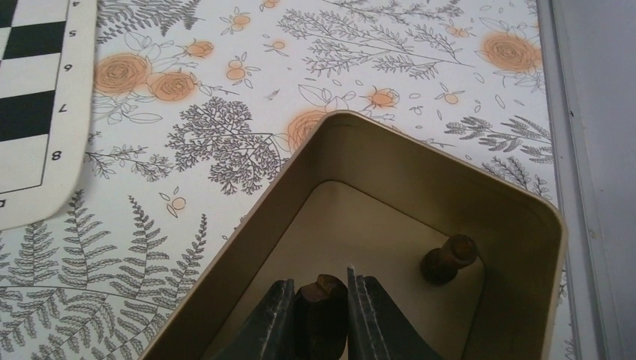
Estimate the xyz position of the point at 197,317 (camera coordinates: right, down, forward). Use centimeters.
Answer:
(-4.1, 4.5, 10.8)

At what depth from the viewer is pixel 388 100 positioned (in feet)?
0.719

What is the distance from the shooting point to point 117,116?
0.663ft

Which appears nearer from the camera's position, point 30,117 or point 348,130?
point 348,130

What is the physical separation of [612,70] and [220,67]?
281mm

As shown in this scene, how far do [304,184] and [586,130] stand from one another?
22.0cm

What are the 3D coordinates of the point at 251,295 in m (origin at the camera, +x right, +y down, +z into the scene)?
(-0.032, 0.053, 0.152)

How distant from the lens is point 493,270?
0.152 meters

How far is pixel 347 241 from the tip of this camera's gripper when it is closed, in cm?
7.3

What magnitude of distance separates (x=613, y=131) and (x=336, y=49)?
20.0cm

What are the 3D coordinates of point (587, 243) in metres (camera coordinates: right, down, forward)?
(0.172, 0.039, 0.204)

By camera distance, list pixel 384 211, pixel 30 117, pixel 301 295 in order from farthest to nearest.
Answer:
pixel 30 117 → pixel 384 211 → pixel 301 295

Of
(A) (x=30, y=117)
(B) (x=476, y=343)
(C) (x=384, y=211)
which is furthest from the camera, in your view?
(A) (x=30, y=117)

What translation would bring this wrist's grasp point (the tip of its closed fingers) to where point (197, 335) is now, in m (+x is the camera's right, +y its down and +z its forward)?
(-0.047, 0.022, 0.023)

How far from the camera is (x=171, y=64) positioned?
22.7 cm

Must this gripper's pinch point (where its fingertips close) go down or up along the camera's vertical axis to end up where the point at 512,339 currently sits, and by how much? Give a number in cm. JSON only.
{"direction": "down", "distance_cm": 2.0}

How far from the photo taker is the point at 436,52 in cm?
24.6

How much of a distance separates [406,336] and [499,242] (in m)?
0.104

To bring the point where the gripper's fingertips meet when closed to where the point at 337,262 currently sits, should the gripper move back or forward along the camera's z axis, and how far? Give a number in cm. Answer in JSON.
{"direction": "forward", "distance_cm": 6.6}

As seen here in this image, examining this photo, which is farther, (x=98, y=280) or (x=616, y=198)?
(x=616, y=198)

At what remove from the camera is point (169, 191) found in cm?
17.8

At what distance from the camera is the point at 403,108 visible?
0.216m

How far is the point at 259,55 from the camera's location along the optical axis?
0.235m

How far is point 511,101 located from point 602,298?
137 millimetres

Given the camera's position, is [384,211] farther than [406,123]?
No

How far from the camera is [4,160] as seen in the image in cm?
18.1

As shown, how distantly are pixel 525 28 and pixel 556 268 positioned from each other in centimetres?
24.6
